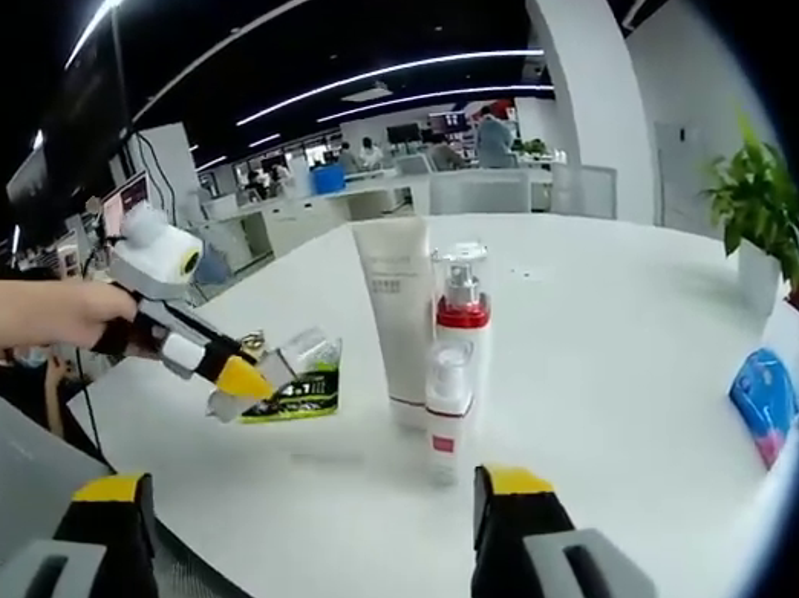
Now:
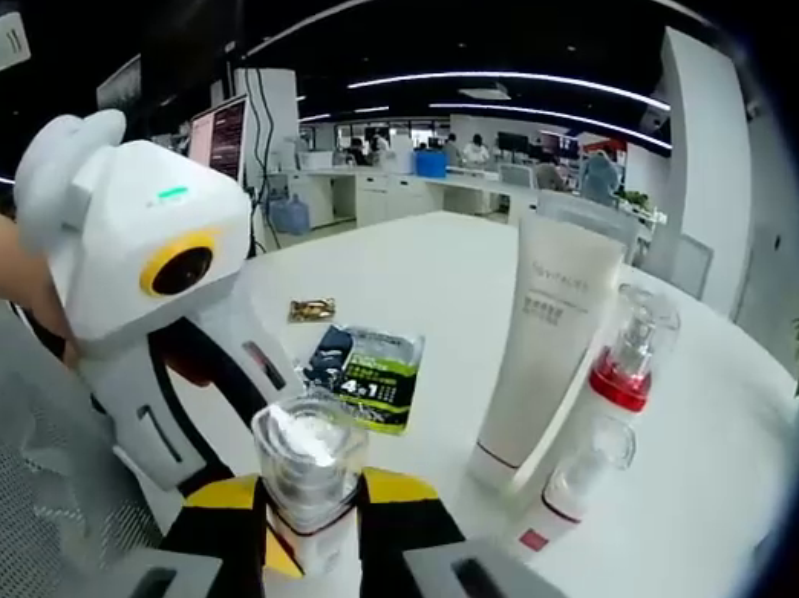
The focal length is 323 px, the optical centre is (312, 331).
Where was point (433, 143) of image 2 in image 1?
[329, 156]
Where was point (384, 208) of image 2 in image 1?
[296, 235]
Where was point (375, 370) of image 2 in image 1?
[305, 373]
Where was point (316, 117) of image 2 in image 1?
[212, 162]
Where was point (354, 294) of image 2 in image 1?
[280, 320]
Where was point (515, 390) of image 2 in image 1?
[392, 347]
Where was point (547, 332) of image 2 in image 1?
[395, 300]
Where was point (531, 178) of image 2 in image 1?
[427, 163]
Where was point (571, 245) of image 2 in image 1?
[389, 235]
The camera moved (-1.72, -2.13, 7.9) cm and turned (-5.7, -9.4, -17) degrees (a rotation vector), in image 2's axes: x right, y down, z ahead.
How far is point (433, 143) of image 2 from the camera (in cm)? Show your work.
Same point in image 1: (329, 156)
Lens distortion: too large to triangulate
Estimated depth ≈ 443.9 cm
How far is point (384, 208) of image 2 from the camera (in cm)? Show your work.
Same point in image 1: (296, 235)
Lens distortion: too large to triangulate
Estimated depth ≈ 276.2 cm
